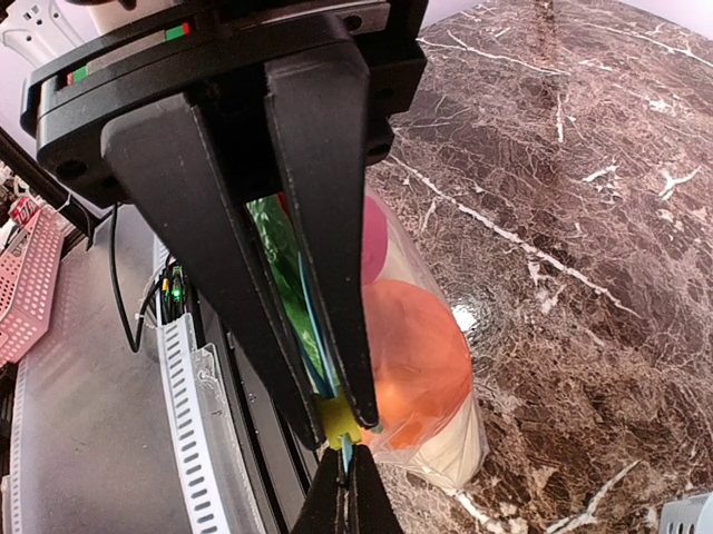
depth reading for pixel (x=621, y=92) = 12.3 inches
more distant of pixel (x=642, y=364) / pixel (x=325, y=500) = pixel (x=642, y=364)
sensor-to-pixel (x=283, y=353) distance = 2.8 inches
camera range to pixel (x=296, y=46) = 2.4 inches
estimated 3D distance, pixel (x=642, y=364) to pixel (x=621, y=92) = 12.0 inches
